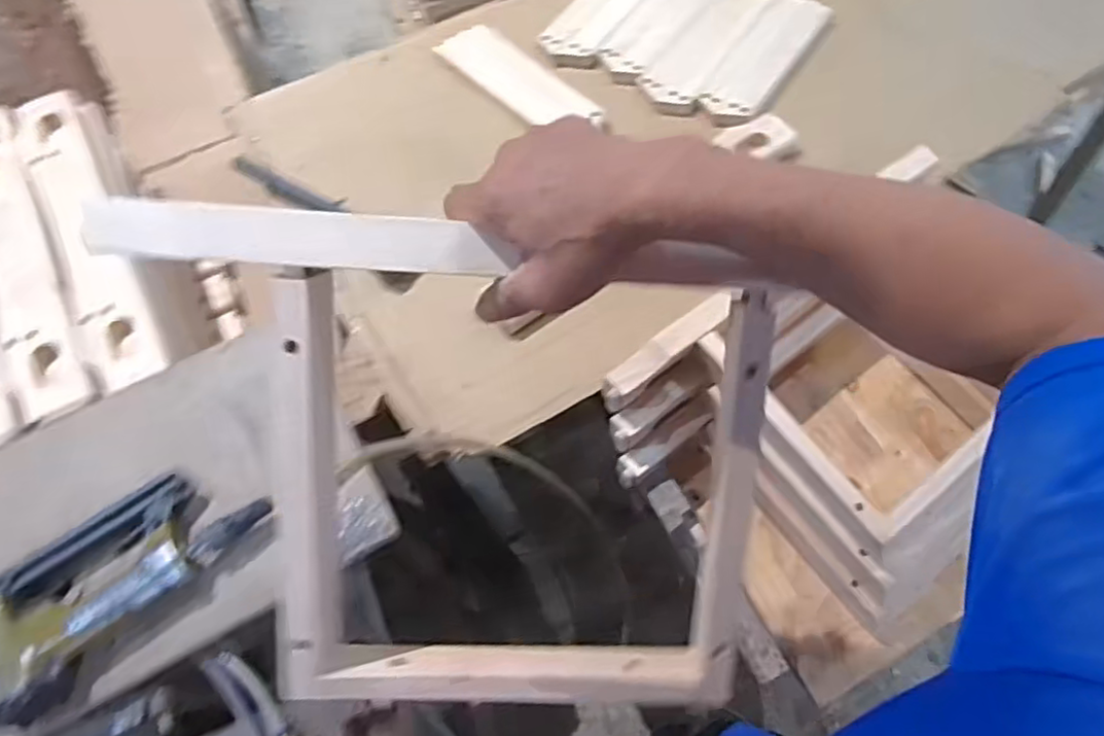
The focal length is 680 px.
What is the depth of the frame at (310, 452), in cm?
42.9
